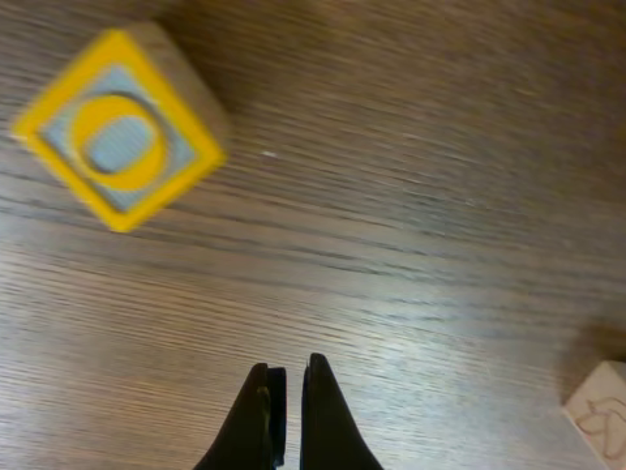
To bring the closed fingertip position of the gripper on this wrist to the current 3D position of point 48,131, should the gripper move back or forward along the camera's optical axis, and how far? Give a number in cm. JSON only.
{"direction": "back", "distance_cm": 1.8}

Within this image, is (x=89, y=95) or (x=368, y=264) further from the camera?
(x=368, y=264)

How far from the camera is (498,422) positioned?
0.184 metres

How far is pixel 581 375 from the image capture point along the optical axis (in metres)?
0.174

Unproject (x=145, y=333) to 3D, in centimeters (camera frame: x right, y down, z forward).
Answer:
(-5.8, 3.4, 14.1)

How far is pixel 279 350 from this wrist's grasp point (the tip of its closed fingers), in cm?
5.7

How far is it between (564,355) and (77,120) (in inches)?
7.08

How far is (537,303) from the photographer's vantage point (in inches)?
6.04

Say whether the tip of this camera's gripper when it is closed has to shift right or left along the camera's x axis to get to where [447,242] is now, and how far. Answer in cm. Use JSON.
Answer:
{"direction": "right", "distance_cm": 5.1}

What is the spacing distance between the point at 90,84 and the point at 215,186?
4.9 centimetres

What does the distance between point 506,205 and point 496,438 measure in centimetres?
11.4

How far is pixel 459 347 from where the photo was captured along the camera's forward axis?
160mm

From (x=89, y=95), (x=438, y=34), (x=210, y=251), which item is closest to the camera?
(x=89, y=95)

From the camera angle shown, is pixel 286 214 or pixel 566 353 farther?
pixel 566 353

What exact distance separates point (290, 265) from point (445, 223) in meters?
0.049

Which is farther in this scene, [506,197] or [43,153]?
[506,197]

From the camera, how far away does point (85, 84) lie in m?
0.073

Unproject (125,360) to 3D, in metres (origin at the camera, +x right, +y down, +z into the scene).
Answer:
(-0.067, 0.045, 0.146)

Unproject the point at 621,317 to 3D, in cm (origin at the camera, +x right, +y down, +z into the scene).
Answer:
(11.1, 3.0, 16.1)

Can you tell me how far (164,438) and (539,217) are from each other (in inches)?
6.31

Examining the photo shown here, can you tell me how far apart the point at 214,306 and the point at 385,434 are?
0.316 ft

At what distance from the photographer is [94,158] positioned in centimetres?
8.0

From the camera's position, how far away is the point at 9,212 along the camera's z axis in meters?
0.114

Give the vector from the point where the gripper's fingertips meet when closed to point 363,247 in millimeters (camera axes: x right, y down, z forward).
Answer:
(24, -30, 39)

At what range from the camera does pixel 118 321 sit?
0.137 metres

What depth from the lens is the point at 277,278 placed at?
13.6 centimetres

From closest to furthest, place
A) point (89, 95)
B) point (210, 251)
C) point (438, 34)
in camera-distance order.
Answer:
point (89, 95) < point (438, 34) < point (210, 251)
